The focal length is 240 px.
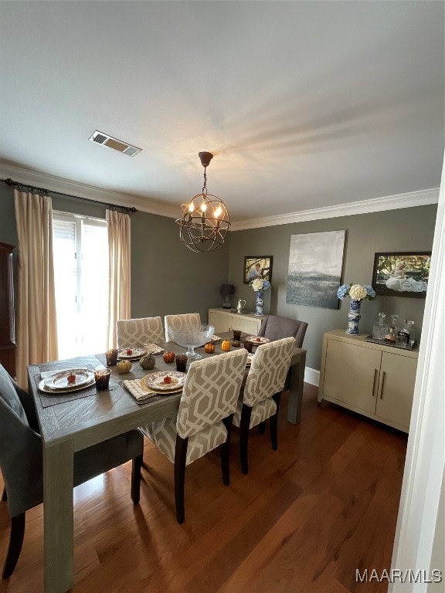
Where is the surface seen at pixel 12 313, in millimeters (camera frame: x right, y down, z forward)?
(-1949, 154, 2209)

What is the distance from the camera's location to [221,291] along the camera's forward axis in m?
4.38

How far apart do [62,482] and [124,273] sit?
249cm

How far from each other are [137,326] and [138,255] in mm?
1347

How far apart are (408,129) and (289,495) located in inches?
98.2

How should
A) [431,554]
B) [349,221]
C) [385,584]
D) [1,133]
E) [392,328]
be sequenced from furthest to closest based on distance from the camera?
1. [349,221]
2. [392,328]
3. [1,133]
4. [385,584]
5. [431,554]

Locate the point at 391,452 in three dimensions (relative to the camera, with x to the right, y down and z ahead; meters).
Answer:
(1.47, 1.36, 2.07)

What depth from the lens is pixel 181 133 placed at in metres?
1.60

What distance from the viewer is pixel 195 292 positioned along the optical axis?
4.11 meters

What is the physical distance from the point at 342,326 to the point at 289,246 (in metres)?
1.38

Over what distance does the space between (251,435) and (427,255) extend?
2.55 meters

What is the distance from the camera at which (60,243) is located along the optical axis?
9.13 ft

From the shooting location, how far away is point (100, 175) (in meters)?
2.45

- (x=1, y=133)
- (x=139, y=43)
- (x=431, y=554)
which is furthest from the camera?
(x=1, y=133)

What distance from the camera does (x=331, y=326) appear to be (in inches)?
126

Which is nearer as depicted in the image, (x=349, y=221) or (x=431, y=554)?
(x=431, y=554)

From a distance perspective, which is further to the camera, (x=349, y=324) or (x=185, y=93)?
(x=349, y=324)

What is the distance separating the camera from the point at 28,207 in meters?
2.46

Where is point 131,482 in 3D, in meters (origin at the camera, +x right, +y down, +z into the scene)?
(-0.60, 1.24, 1.58)

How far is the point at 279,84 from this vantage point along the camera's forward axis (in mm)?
1162

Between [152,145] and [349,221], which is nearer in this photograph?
[152,145]

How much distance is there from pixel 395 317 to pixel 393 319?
2 cm

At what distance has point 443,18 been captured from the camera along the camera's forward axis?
838mm
